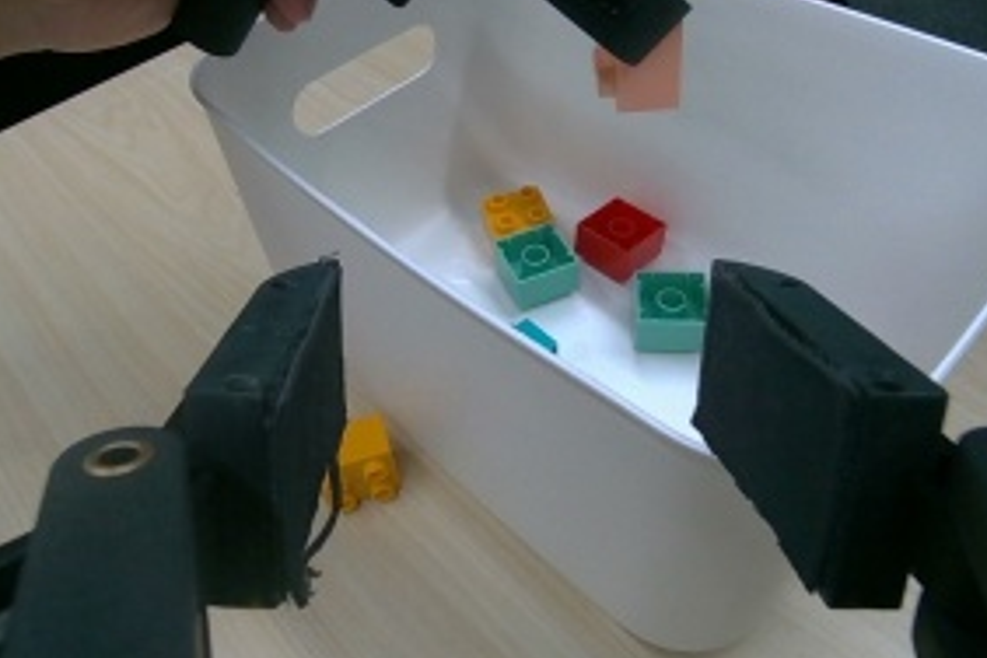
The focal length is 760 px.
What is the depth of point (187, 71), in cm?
56.4
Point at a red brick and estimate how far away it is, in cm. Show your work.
Pixel: (621, 236)
Opposite edges: (592, 266), (646, 212)
Apparent size = √((646 − 592)² + (266 − 212)²) = 76 px
Real size ≈ 3.8 cm
Depth = focal length × real size / apparent size = 760 × 3.8 / 76 = 38.0 cm
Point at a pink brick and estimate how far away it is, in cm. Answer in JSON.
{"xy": [645, 71], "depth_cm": 23.3}
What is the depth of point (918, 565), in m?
0.071
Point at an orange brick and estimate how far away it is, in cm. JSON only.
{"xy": [516, 211], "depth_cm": 38.8}
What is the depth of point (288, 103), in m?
0.323
